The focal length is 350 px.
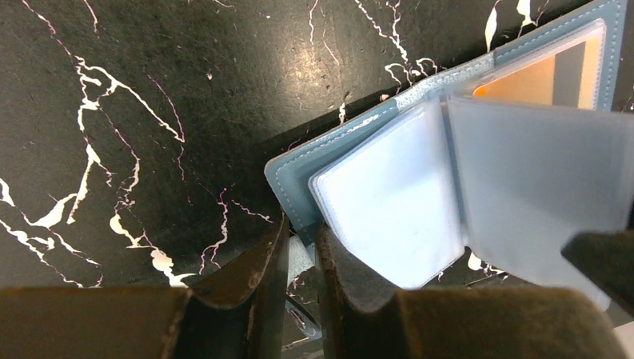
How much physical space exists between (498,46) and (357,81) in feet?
0.199

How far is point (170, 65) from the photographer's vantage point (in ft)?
0.377

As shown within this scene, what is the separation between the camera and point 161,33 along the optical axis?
10.9 centimetres

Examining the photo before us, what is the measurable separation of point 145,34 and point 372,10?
77 millimetres

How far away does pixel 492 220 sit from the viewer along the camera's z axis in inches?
6.20

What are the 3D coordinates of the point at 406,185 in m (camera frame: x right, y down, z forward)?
(0.039, 0.003, 0.153)

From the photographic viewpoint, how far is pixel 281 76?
0.126 m

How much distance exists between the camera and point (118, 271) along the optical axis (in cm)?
15.0

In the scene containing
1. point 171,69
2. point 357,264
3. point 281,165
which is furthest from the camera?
point 281,165

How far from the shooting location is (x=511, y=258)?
0.534 feet

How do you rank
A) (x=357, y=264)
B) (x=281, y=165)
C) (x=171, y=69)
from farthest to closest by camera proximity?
1. (x=281, y=165)
2. (x=171, y=69)
3. (x=357, y=264)

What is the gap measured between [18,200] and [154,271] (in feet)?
0.195

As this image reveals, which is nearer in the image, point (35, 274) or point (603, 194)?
point (603, 194)

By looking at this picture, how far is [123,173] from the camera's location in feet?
0.423

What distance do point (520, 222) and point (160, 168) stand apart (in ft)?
0.484

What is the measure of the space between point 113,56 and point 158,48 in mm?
15

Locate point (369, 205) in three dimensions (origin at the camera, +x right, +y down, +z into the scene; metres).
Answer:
(0.023, 0.011, 0.149)

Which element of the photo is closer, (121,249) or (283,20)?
(283,20)

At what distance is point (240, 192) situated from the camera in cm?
14.6

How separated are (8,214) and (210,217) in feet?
0.244

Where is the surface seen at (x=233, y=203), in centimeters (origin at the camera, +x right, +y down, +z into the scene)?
(-3.6, 1.0, 14.8)

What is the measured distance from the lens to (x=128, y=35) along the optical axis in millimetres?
107
